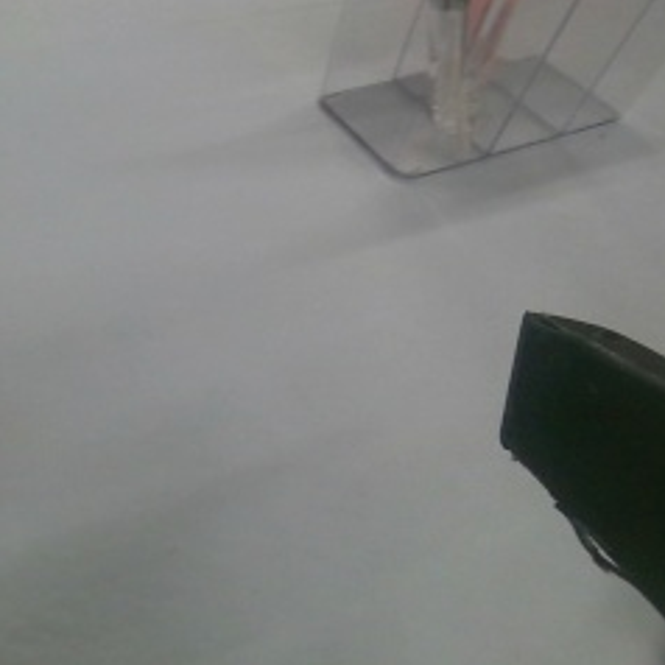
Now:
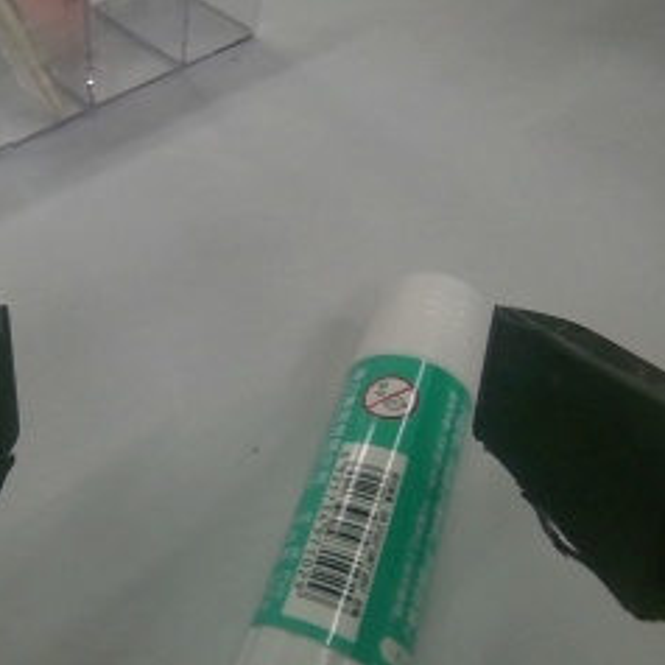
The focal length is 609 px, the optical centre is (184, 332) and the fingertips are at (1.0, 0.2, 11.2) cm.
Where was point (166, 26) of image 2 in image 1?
[548, 99]
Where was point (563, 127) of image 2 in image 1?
out of view
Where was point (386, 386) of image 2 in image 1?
out of view
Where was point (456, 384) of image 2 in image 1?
out of view
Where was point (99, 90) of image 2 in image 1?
[496, 141]
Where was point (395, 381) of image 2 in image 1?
out of view
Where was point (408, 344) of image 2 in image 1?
out of view
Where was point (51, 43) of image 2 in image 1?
[478, 92]
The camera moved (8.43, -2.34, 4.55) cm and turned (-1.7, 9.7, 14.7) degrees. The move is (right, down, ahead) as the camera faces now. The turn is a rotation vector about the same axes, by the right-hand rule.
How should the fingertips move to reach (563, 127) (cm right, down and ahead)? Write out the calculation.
In image 1: out of view, so can't triangulate
Estimated depth: about 21.6 cm
Right of the camera: about 13.6 cm
Down from the camera: about -7.4 cm
From the fingertips = (right, down, depth) - fingertips = (13.6, -7.4, 21.6) - (1.0, 0.2, 11.2) = (12.6, -7.6, 10.4) cm
Between the fingers? no
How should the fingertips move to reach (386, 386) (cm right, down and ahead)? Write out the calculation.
In image 1: out of view, so can't triangulate
Estimated depth: about 12.0 cm
Right of the camera = (x - centre x) * depth / focal length = (386 - 184) * 12.0 / 609 = 4.0 cm
Down from the camera = (y - centre y) * depth / focal length = (386 - 332) * 12.0 / 609 = 1.1 cm
From the fingertips = (right, down, depth) - fingertips = (4.0, 1.1, 12.0) - (1.0, 0.2, 11.2) = (3.0, 0.9, 0.8) cm
Between the fingers? maybe
